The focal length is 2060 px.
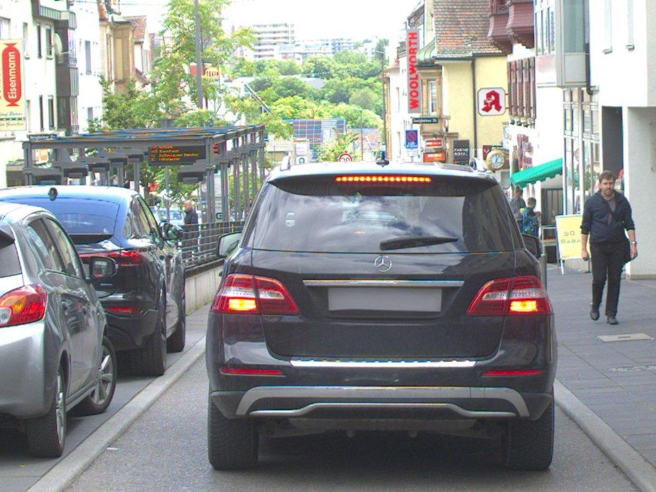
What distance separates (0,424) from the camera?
11.9 m

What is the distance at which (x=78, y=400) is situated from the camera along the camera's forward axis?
12131 millimetres

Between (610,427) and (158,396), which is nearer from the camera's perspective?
(610,427)

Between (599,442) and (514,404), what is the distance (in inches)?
110

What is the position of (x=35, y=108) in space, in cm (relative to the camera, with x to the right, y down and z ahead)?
(-959, -450, 6793)

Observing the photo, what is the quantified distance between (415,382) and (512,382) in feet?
1.76

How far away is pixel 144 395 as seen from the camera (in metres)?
15.9

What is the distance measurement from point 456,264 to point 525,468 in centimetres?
125

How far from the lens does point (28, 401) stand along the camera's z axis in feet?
37.9

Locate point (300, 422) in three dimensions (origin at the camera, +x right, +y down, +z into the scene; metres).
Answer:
(-0.14, 0.89, 10.54)

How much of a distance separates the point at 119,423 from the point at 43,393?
8.31 ft

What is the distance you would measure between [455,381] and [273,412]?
95 centimetres

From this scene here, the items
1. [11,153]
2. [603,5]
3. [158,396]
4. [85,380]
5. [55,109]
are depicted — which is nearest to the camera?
[85,380]

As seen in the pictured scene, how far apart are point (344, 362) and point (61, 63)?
7047 centimetres

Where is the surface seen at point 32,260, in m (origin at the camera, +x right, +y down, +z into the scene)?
(-1.67, 0.08, 11.72)

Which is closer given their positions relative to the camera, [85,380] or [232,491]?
[232,491]

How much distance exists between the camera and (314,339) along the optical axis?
10.7 metres

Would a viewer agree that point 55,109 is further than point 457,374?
Yes

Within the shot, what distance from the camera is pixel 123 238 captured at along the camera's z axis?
1695 centimetres

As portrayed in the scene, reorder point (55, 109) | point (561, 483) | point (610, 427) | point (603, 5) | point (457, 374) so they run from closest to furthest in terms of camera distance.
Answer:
1. point (457, 374)
2. point (561, 483)
3. point (610, 427)
4. point (603, 5)
5. point (55, 109)

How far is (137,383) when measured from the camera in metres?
17.1

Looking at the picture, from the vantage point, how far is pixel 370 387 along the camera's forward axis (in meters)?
10.5

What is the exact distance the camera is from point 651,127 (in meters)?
34.5
